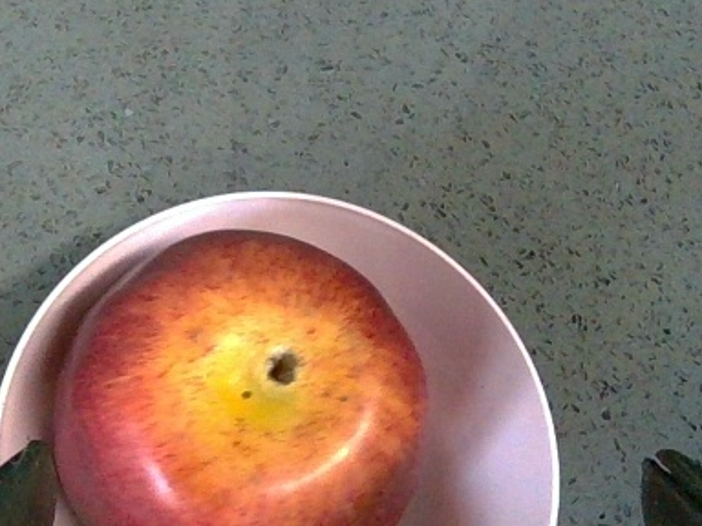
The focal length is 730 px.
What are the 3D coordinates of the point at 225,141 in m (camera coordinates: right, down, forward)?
(-0.042, -0.040, 0.245)

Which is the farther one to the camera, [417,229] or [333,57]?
[333,57]

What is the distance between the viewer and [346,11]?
290 millimetres

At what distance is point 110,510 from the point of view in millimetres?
122

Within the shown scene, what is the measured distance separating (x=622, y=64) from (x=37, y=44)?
22.1 cm

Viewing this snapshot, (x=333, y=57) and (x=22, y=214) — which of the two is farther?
(x=333, y=57)

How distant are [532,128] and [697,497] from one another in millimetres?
200

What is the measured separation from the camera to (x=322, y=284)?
0.138 m

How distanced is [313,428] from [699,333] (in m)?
0.165

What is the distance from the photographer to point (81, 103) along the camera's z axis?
242mm

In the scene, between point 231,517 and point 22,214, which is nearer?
point 231,517

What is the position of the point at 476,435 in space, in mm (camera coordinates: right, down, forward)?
(30, 42, 177)

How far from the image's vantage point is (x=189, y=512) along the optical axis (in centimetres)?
11.9

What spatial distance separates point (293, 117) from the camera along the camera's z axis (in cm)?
25.6

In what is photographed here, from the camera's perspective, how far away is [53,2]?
26.4 cm

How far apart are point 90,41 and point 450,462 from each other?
19.0 centimetres

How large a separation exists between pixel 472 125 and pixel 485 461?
0.450ft

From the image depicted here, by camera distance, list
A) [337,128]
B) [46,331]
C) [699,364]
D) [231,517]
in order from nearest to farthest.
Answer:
[231,517] < [46,331] < [699,364] < [337,128]

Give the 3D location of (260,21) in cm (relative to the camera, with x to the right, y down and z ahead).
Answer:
(-3.4, -9.0, 27.8)

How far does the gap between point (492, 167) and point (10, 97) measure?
16.6cm

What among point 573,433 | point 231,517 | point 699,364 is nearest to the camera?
point 231,517

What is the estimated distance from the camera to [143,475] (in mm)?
120

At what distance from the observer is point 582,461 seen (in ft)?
0.692
